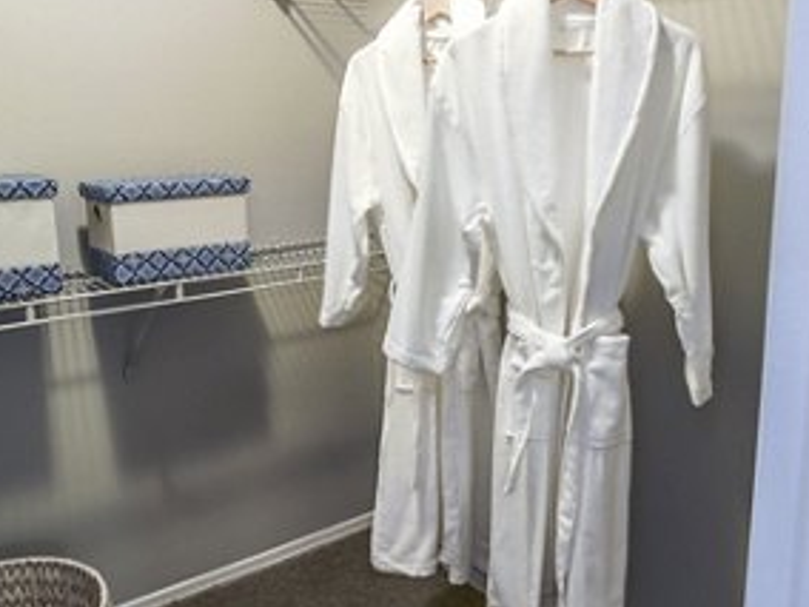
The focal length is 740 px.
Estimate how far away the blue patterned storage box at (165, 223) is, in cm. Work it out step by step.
Endpoints: (82, 235), (248, 226)
Real size: about 34.5 cm
Apparent size = sqrt((248 - 82)^2 + (235 - 226)^2) = 166 px
Depth = focal length * real size / apparent size = 740 * 34.5 / 166 = 153.8 cm
